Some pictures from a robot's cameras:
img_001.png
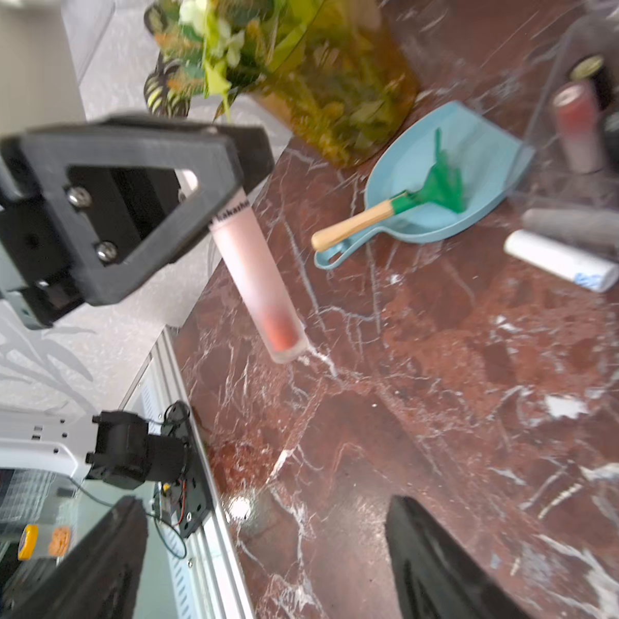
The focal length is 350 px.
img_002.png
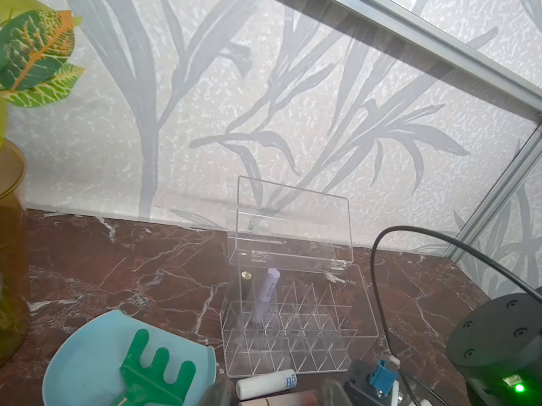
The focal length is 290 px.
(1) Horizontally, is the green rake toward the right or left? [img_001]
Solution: right
